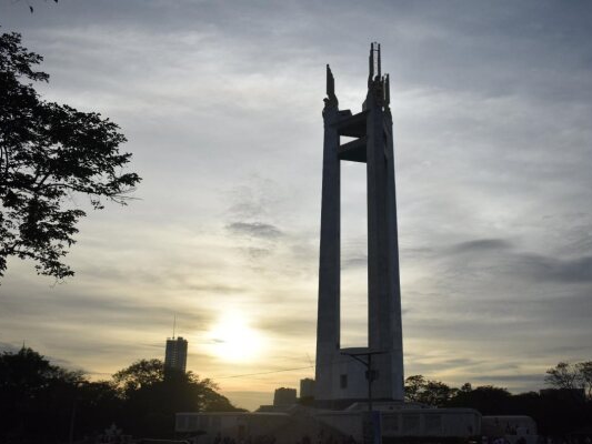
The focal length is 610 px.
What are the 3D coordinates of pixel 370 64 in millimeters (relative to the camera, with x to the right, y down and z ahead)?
(9311, -19634, 75889)

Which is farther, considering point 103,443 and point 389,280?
point 389,280

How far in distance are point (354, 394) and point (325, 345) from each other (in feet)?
20.1

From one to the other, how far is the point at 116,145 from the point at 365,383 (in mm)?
44867

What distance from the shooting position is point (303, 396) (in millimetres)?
76192

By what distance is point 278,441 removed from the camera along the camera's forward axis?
4978 centimetres

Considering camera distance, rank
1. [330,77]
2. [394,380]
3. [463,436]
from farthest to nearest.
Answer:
[330,77] → [394,380] → [463,436]

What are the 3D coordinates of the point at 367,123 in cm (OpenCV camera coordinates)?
(833, -1150, 7104)

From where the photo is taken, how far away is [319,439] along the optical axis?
46.5m

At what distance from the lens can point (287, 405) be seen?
61176mm

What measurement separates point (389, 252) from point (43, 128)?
4808cm

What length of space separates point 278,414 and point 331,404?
35.9 feet

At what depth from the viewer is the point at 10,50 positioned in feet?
65.1

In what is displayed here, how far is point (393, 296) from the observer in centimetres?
6417

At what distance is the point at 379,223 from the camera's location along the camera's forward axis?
65.5 meters

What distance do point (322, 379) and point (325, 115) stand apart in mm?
31442

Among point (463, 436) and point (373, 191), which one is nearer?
point (463, 436)

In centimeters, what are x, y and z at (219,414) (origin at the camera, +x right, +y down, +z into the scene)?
(-734, 1849, 5873)

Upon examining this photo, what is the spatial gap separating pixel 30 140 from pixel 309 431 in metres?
37.2

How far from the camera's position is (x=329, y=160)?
2836 inches

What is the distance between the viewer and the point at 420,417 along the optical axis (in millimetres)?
46591

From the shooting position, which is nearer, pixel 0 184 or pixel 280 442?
pixel 0 184

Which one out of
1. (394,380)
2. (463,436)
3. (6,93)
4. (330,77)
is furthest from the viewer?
(330,77)
